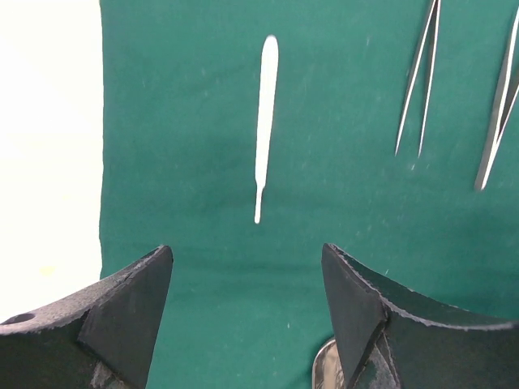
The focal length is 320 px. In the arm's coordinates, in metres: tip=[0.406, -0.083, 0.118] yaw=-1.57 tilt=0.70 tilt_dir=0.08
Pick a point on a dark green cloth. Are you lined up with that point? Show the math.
Dark green cloth: at (246, 322)
Spot straight below the gripper: (261, 210)
Offset right in the image ≈ -0.012 m
Offset up in the image ≈ -0.095 m
Image right, in the arm's axes = (cos(yaw), sin(yaw)) = (cos(-1.57), sin(-1.57)) = (0.001, -1.000)
Image up, in the arm's axes = (-sin(yaw), cos(yaw)) = (1.000, 0.001)
Move = offset right · image right + offset up · image up = -0.012 · (0.001, -1.000) + (-0.095) · (1.000, 0.001) = (-0.095, 0.012) m
Goal = tip + move = (0.406, -0.083) + (-0.095, 0.012) = (0.311, -0.071) m
Distance to move = √((-0.095)² + 0.012²) = 0.096 m
Lined up (within 0.02 m)? 0.096 ≥ 0.02, so no
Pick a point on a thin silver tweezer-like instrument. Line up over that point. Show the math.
Thin silver tweezer-like instrument: at (435, 14)
Spot straight below the gripper: (261, 210)
Offset right in the image ≈ 0.122 m
Offset up in the image ≈ 0.142 m
Image right, in the arm's axes = (cos(yaw), sin(yaw)) = (cos(-1.57), sin(-1.57)) = (0.001, -1.000)
Image up, in the arm's axes = (-sin(yaw), cos(yaw)) = (1.000, 0.001)
Move = offset right · image right + offset up · image up = 0.122 · (0.001, -1.000) + 0.142 · (1.000, 0.001) = (0.142, -0.122) m
Goal = tip + move = (0.406, -0.083) + (0.142, -0.122) = (0.548, -0.205) m
Distance to move = √(0.142² + (-0.122)²) = 0.187 m
Lined up before moving (within 0.02 m)? 0.187 ≥ 0.02, so no
